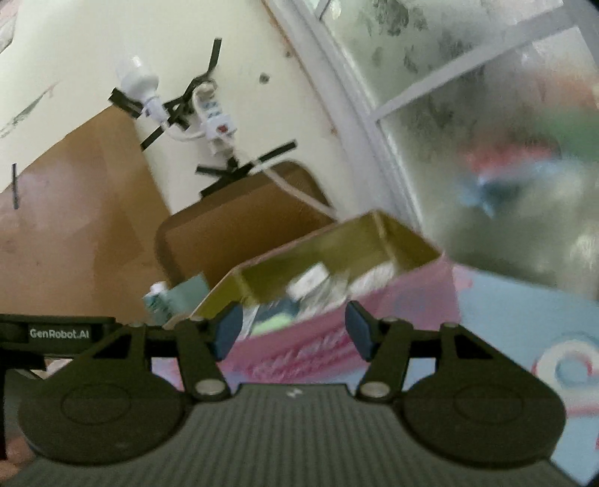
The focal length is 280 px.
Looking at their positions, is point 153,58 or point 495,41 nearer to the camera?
point 495,41

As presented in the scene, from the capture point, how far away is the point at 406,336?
0.079m

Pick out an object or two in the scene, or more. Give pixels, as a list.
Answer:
- tin (337,322)

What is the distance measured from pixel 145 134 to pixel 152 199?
13.6 centimetres

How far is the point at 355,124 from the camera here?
1.760 ft

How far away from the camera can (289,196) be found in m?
0.503

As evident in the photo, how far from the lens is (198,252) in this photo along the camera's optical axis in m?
0.487

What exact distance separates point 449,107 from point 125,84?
54.8 centimetres

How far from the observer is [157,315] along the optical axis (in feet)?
1.435

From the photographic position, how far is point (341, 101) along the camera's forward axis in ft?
1.734

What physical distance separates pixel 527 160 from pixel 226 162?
1.635 ft

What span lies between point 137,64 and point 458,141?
571 millimetres

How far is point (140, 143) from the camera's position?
18.35 inches

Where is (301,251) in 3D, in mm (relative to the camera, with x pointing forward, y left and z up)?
(471, -9, -20)

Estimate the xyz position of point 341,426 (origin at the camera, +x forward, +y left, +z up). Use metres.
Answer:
(0.045, -0.009, -0.036)

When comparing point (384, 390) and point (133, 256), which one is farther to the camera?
point (133, 256)

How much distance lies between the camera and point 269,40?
49.9 centimetres

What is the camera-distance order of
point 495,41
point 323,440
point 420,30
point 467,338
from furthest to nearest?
point 420,30
point 495,41
point 467,338
point 323,440
